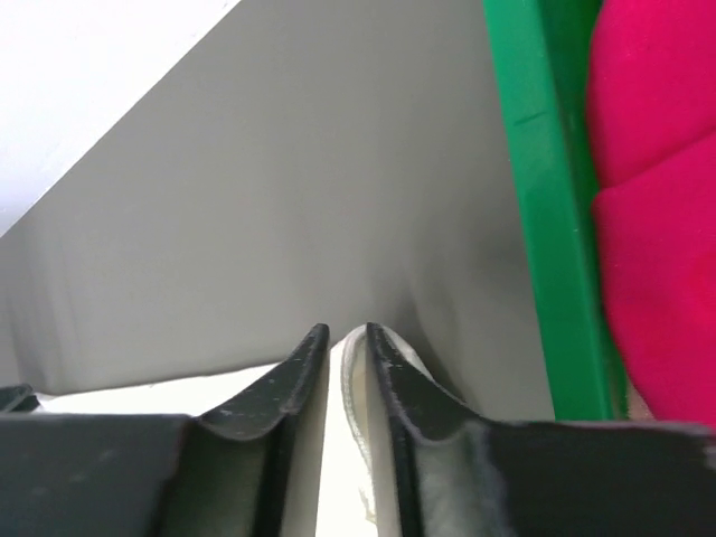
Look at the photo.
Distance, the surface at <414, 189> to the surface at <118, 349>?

Estimated: 31.9 centimeters.

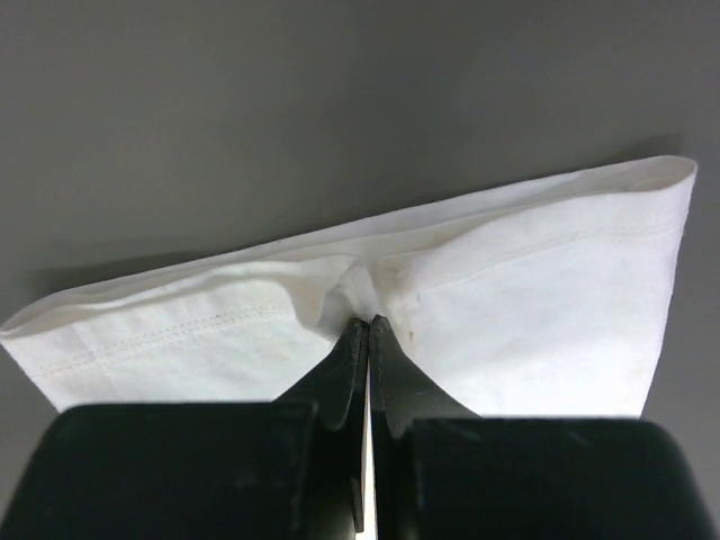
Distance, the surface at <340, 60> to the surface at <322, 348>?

Estimated: 9.9 centimeters.

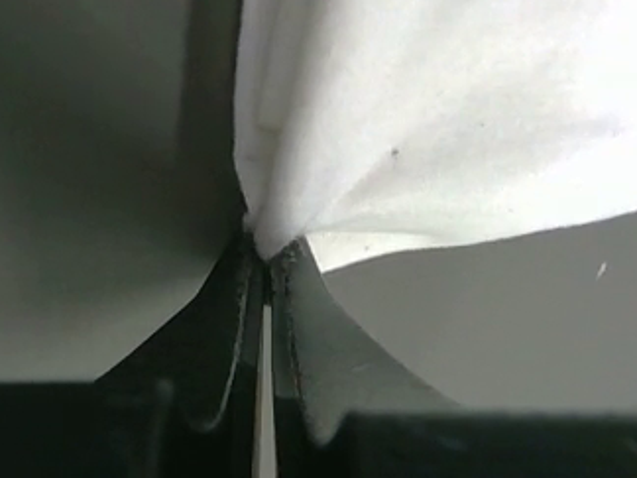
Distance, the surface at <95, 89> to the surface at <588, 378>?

Estimated: 25.5 centimeters.

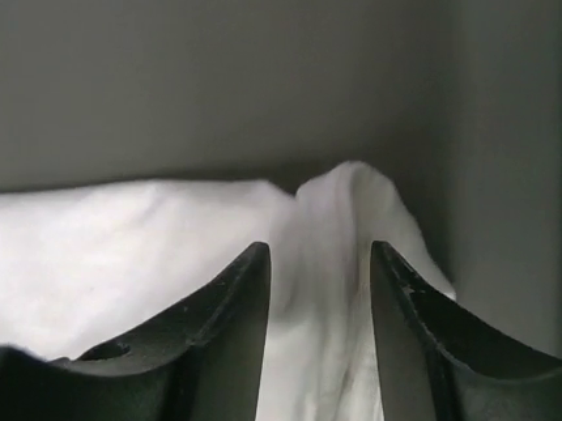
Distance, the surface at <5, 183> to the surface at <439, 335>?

Estimated: 20.0 centimeters.

